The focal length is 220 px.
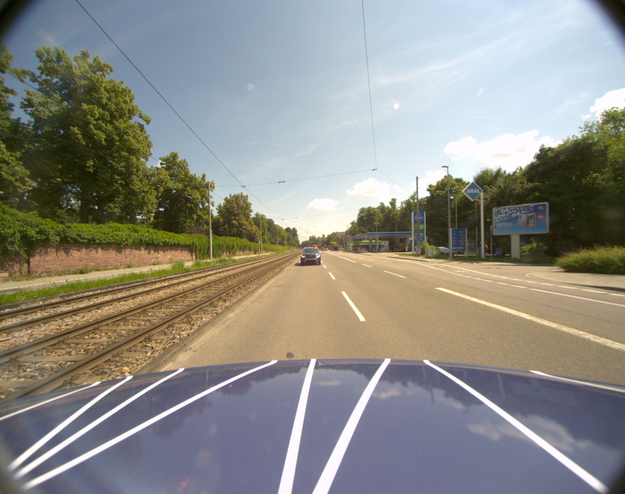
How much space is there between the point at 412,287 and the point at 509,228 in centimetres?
2069

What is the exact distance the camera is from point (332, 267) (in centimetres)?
1755

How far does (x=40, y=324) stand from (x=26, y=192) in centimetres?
1574

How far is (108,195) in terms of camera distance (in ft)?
57.8

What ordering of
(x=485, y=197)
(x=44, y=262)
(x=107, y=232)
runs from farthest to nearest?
(x=485, y=197)
(x=107, y=232)
(x=44, y=262)

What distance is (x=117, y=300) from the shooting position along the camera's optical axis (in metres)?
7.96

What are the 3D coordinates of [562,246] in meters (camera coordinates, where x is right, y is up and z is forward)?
(31.92, 0.42, 28.14)

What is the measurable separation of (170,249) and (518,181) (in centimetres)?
3541

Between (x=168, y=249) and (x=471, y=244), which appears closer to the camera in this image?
(x=168, y=249)

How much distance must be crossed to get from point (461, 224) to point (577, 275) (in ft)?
54.6

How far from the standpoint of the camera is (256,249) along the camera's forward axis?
2162 inches

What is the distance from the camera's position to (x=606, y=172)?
62.7 feet

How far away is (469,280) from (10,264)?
840 inches

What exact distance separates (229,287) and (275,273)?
14.8 ft

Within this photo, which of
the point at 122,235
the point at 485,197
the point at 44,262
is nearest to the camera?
the point at 44,262

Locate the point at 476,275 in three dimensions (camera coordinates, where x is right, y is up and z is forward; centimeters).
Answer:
(913, -148, 1234)

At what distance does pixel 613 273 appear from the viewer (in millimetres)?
10617

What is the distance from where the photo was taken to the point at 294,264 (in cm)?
2328

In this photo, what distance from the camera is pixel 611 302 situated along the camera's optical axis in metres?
6.36

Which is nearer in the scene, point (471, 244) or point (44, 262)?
point (44, 262)

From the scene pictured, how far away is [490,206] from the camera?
22.9m

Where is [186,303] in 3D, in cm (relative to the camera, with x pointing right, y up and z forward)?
(-423, -180, 730)

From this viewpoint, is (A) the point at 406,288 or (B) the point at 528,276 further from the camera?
(B) the point at 528,276
